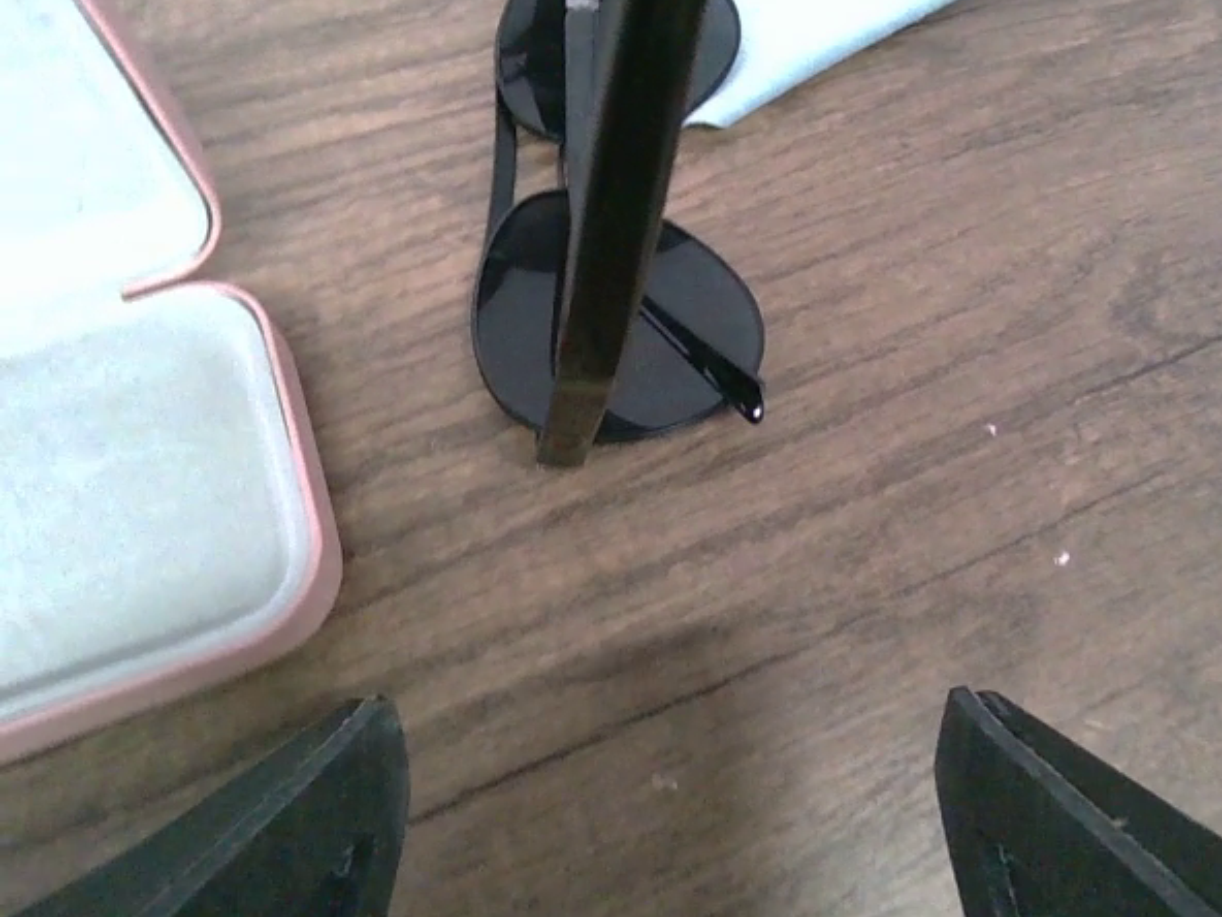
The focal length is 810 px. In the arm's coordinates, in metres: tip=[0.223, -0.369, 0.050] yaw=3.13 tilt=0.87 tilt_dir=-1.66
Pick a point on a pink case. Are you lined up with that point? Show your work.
Pink case: at (56, 721)
Spot straight below the gripper: (653, 764)
Error right in the picture ≈ -0.089 m
Error up in the picture ≈ 0.005 m
Picture right, in the arm's axes = (cos(yaw), sin(yaw)) = (cos(3.13), sin(3.13)) = (-1.000, 0.012)
Picture up, in the arm's axes = (-sin(yaw), cos(yaw)) = (-0.012, -1.000)
Move = error right × picture right + error up × picture up = -0.089 × (-1.000, 0.012) + 0.005 × (-0.012, -1.000) = (0.089, -0.006) m
Target = tip + move = (0.223, -0.369) + (0.089, -0.006) = (0.312, -0.375) m
Distance to move = √(0.089² + (-0.006)²) = 0.089 m
Lined up (within 0.02 m)? 0.089 ≥ 0.02, so no
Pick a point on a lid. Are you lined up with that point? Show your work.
Lid: at (108, 209)
Spot straight below the gripper: (653, 764)
Error right in the picture ≈ -0.094 m
Error up in the picture ≈ 0.087 m
Picture right, in the arm's axes = (cos(yaw), sin(yaw)) = (cos(3.13), sin(3.13)) = (-1.000, 0.012)
Picture up, in the arm's axes = (-sin(yaw), cos(yaw)) = (-0.012, -1.000)
Move = error right × picture right + error up × picture up = -0.094 × (-1.000, 0.012) + 0.087 × (-0.012, -1.000) = (0.093, -0.088) m
Target = tip + move = (0.223, -0.369) + (0.093, -0.088) = (0.316, -0.457) m
Distance to move = √(0.093² + (-0.088)²) = 0.128 m
Lined up (within 0.02 m)? 0.128 ≥ 0.02, so no
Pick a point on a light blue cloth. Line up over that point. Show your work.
Light blue cloth: at (814, 3)
Spot straight below the gripper: (653, 764)
Error right in the picture ≈ 0.040 m
Error up in the picture ≈ 0.176 m
Picture right, in the arm's axes = (cos(yaw), sin(yaw)) = (cos(3.13), sin(3.13)) = (-1.000, 0.012)
Picture up, in the arm's axes = (-sin(yaw), cos(yaw)) = (-0.012, -1.000)
Move = error right × picture right + error up × picture up = 0.040 × (-1.000, 0.012) + 0.176 × (-0.012, -1.000) = (-0.042, -0.176) m
Target = tip + move = (0.223, -0.369) + (-0.042, -0.176) = (0.181, -0.545) m
Distance to move = √((-0.042)² + (-0.176)²) = 0.181 m
Lined up already (within 0.02 m)? 0.181 ≥ 0.02, so no
